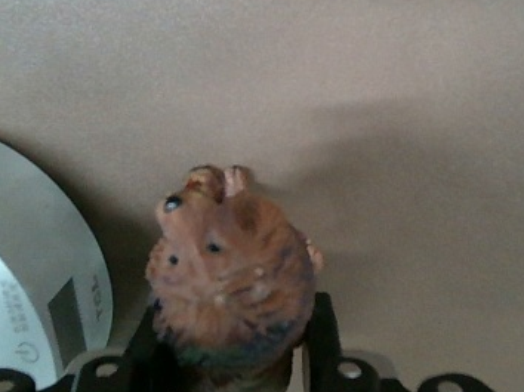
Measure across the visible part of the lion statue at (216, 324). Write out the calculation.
Actual size ≈ 3.0 cm
Endpoints: (153, 313), (300, 340)
Apparent size = √((300 − 153)² + (340 − 313)²) = 149 px
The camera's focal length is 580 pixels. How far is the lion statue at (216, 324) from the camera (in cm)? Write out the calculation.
Depth = focal length × actual size / apparent size = 580 × 3.0 / 149 = 11.7 cm
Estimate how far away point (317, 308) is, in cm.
15.1
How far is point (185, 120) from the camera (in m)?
0.17
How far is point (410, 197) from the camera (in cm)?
16.6
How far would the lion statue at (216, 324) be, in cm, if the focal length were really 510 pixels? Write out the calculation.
Depth = focal length × actual size / apparent size = 510 × 3.0 / 149 = 10.3 cm
